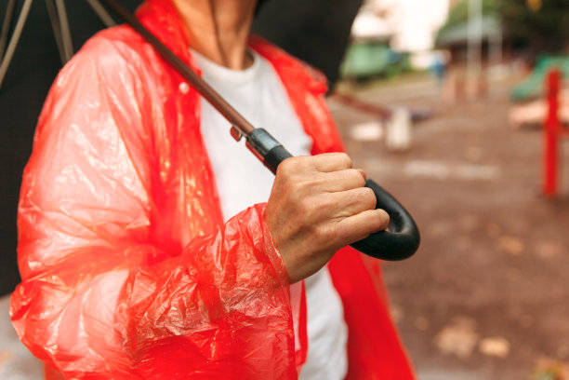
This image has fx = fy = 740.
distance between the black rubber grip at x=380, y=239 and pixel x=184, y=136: 19.2 cm
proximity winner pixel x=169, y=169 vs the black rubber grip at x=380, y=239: the black rubber grip at x=380, y=239
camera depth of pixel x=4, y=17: 61.3 cm
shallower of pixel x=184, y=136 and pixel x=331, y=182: pixel x=331, y=182
